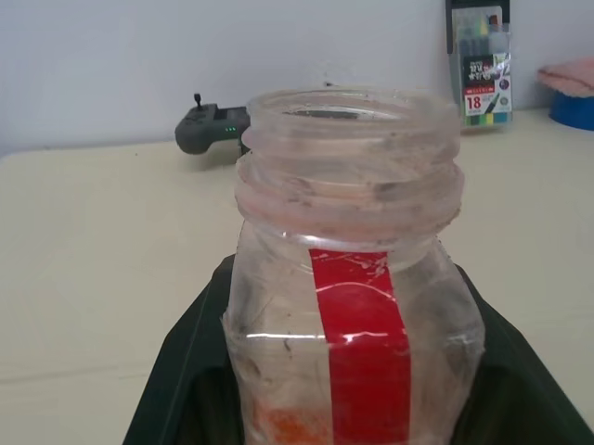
depth of the surface at (214, 305) (centimeters): 7.0
depth of the marker box located at (484, 57) (centimeters): 47.5
depth of the surface at (28, 387) (centimeters): 20.1
depth of the surface at (204, 352) (centimeters): 6.1
